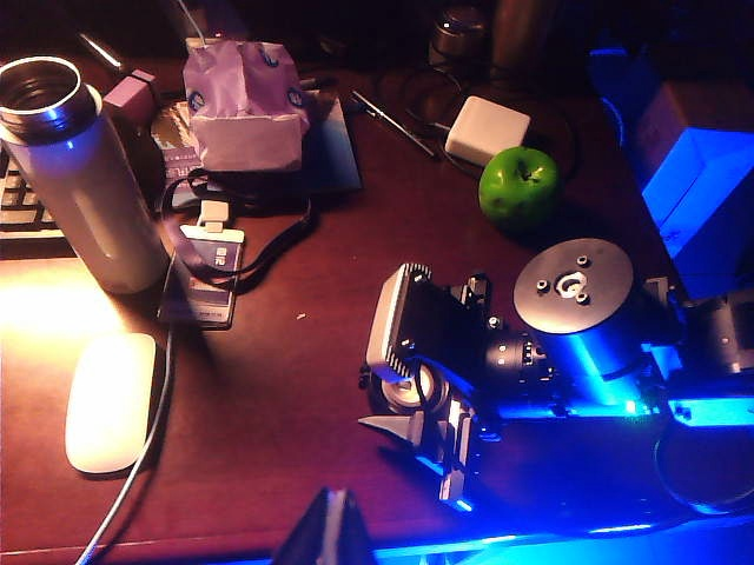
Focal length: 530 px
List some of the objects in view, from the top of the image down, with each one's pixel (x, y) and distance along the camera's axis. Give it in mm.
1. pen: [105, 54]; 631 mm
2. pink tissue pack: [246, 101]; 493 mm
3. metal thermos bottle: [54, 125]; 332 mm
4. white power adapter: [482, 128]; 596 mm
5. cardboard box: [692, 148]; 652 mm
6. green apple: [518, 190]; 504 mm
7. keyboard: [22, 215]; 486 mm
8. ID badge with lanyard: [206, 273]; 488 mm
9. white computer mouse: [107, 418]; 408 mm

